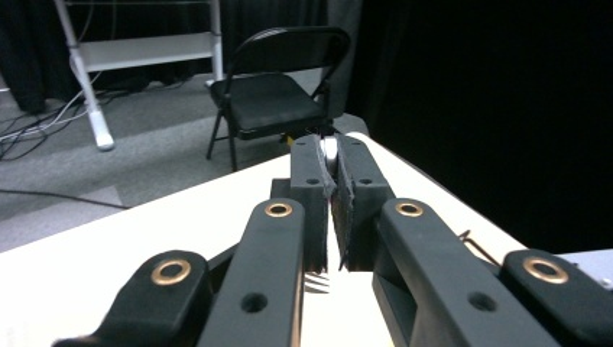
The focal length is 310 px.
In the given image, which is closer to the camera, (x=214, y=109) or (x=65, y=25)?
(x=65, y=25)

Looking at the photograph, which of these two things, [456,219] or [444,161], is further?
[444,161]

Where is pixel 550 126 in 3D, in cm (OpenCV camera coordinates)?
(78.9, -15.4, 100.8)

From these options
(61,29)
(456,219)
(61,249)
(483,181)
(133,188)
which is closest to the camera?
(61,249)

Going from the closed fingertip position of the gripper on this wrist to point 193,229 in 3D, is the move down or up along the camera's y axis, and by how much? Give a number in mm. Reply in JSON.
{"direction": "down", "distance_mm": 88}

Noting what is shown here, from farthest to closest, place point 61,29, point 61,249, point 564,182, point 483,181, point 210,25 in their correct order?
point 210,25 → point 61,29 → point 483,181 → point 564,182 → point 61,249

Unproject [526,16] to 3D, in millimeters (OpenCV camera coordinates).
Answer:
(690, -492, 974)

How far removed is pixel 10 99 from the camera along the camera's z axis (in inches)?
70.88

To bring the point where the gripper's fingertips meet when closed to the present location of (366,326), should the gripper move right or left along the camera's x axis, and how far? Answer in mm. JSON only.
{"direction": "right", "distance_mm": 70}

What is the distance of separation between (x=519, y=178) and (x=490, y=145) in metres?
0.157

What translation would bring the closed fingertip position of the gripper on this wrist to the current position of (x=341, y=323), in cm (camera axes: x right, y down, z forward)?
(3.9, 19.1, 28.3)

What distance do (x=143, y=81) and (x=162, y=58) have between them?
33.0cm

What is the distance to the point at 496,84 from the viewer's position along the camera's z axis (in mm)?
1115

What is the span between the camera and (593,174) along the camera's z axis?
3.114 feet

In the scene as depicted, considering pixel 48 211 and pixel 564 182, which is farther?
pixel 48 211

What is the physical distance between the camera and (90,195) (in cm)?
136.3

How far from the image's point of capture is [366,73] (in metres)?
1.607

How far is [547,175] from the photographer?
105.6 cm

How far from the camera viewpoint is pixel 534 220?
3.718ft

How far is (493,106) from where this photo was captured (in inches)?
44.98

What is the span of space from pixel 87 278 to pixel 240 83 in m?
1.117

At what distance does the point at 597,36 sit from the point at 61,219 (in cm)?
191.8

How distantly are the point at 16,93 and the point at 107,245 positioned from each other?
1.857 metres

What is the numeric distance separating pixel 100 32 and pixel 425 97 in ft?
5.959

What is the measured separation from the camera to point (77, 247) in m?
0.424

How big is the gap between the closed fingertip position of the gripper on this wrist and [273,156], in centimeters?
160.9

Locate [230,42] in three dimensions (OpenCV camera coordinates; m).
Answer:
(-0.526, -0.909, 2.165)
